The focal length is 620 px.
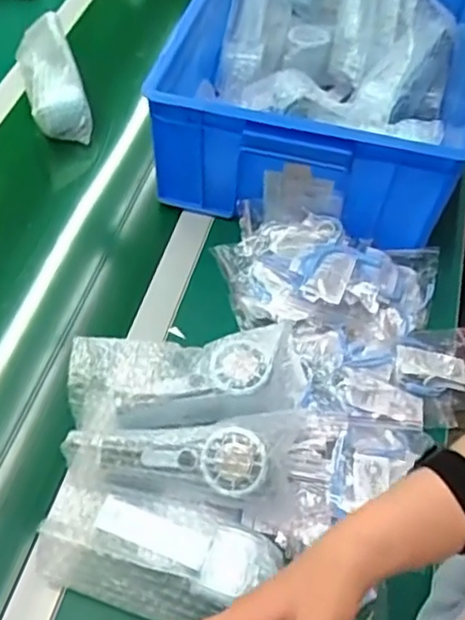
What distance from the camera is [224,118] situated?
64.1cm

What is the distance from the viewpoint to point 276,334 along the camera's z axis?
57.8 cm

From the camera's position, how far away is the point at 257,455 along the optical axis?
51.9cm

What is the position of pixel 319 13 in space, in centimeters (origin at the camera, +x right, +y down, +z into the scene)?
(12.5, -43.0, 91.5)

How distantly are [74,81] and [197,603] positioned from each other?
0.657 m

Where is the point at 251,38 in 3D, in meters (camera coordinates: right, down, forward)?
(0.025, -0.376, 0.868)

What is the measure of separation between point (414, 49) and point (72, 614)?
72.2 centimetres

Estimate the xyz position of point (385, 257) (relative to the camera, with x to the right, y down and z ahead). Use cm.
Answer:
(17.3, -6.0, 72.2)

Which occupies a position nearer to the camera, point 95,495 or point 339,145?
point 95,495

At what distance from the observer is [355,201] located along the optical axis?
779 mm

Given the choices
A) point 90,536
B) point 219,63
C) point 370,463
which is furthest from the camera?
point 219,63

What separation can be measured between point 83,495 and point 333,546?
0.826 ft

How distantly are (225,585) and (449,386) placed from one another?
12.31 inches

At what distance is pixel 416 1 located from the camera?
2.509ft

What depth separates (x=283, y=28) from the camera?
877 millimetres

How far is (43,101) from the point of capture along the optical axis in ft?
2.586

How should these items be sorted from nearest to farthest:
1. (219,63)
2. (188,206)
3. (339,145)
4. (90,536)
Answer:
(90,536) → (339,145) → (188,206) → (219,63)

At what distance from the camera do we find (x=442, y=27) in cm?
81.3

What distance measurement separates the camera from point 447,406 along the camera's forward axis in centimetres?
63.5

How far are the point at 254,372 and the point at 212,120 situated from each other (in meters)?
0.273

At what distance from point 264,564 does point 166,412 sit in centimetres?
17.1

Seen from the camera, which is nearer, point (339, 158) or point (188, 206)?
point (339, 158)
